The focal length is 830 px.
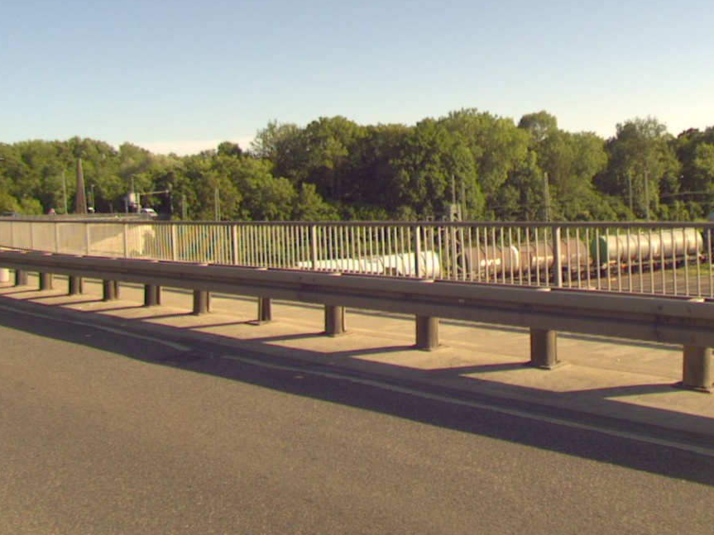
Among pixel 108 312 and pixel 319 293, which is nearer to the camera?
pixel 319 293

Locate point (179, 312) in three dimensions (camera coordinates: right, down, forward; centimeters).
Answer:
(-224, 54, 1094)

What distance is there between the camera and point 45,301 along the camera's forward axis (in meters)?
13.6

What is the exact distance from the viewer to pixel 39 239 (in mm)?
23927

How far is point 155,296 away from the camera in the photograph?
1174 cm

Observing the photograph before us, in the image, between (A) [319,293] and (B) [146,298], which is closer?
(A) [319,293]

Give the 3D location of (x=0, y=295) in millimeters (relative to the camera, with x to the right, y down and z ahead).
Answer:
(-6006, 427, 14758)

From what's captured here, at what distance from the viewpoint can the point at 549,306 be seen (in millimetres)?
6461

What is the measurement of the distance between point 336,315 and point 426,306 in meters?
2.73

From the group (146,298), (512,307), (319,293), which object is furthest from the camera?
(146,298)

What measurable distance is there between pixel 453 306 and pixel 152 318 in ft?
16.2

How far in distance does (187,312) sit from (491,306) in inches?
200

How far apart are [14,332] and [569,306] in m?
7.41

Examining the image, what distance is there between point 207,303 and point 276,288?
6.70 feet

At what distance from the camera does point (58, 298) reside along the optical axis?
13.6 m

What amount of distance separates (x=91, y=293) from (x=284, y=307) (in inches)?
177

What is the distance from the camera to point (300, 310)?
10.5 meters

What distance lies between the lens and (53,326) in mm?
11095

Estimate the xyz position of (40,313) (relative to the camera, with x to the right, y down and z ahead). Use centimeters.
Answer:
(-449, 62, 1243)

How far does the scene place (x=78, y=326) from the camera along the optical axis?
10.9 m

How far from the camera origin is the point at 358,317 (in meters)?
9.72

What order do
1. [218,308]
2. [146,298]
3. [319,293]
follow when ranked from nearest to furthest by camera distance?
[319,293] < [218,308] < [146,298]

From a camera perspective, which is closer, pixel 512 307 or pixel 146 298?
pixel 512 307
